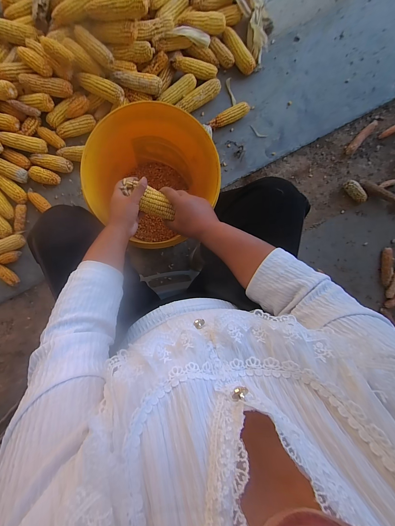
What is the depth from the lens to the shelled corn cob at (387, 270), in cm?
87.2
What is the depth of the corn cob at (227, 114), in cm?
79.8
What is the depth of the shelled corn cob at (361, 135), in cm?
81.7
